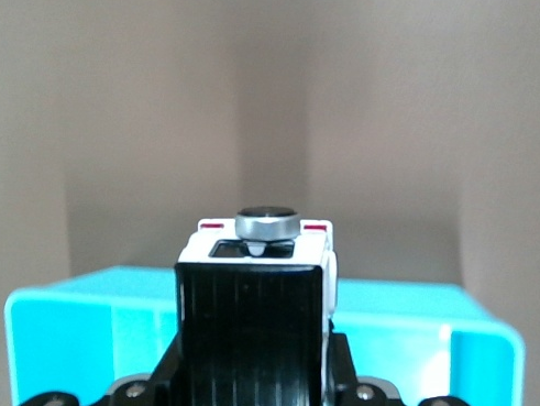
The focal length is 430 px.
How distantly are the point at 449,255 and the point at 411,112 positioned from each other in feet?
0.37

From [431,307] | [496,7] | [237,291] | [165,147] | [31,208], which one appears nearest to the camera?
[237,291]

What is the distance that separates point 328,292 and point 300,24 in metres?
0.25

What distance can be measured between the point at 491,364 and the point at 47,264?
0.38 meters

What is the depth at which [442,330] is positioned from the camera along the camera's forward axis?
0.32 meters

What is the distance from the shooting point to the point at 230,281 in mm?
121

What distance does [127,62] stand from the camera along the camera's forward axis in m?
0.36

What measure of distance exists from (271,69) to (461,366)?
270 mm

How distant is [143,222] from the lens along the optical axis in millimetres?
377

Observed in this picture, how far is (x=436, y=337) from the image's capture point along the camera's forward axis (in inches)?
12.79

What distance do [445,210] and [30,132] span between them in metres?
0.37

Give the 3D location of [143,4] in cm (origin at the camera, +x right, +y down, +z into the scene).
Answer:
(-10.4, -16.4, 35.4)

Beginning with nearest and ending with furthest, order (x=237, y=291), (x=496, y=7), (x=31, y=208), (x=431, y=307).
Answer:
(x=237, y=291), (x=431, y=307), (x=496, y=7), (x=31, y=208)

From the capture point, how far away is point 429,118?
12.18 inches

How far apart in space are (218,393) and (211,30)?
0.29 m

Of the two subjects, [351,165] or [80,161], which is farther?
[80,161]

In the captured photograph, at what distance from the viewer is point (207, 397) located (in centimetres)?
12.5

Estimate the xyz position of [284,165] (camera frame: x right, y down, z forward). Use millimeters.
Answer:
(12, -30, 340)

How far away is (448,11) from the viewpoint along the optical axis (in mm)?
298

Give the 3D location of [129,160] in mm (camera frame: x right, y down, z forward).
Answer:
(-121, -37, 373)

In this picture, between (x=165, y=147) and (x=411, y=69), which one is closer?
(x=411, y=69)

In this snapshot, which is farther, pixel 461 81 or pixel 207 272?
pixel 461 81

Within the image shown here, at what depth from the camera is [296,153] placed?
337mm
